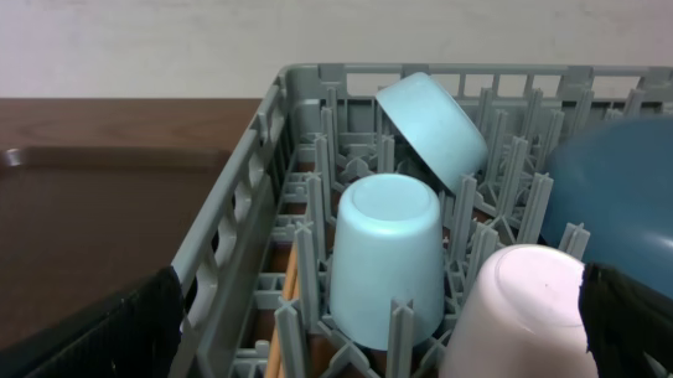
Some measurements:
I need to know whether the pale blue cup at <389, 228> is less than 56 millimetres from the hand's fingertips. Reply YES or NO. NO
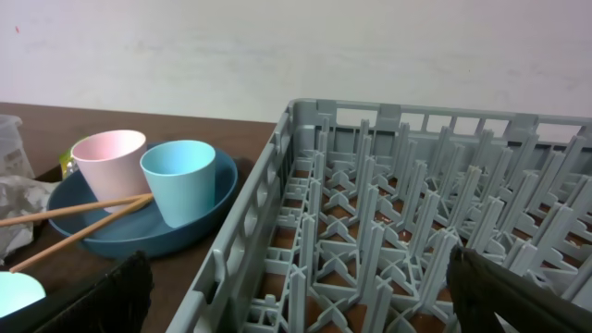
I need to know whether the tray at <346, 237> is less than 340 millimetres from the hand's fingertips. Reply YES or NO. YES
